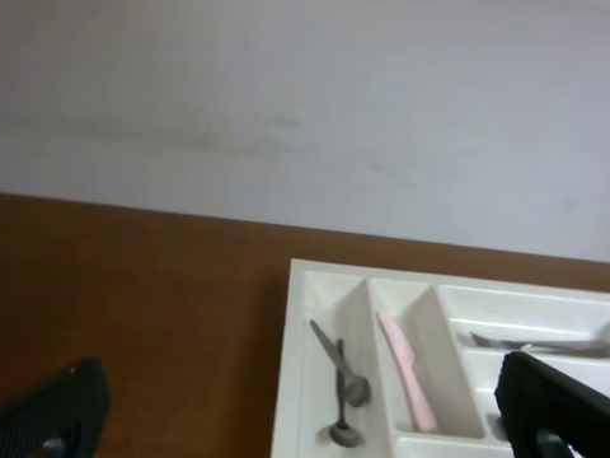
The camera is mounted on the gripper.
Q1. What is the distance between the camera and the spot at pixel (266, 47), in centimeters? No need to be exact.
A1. Around 54 centimeters.

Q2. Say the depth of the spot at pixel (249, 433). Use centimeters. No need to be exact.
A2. Its depth is about 36 centimeters.

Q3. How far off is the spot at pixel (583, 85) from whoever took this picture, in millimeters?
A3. Close to 548 millimeters.

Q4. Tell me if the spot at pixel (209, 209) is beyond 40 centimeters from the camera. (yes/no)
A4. Yes.

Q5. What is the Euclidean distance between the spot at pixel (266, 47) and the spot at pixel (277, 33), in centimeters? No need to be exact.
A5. 2 centimeters or so.

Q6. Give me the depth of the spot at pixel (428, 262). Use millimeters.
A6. It's about 623 millimeters away.

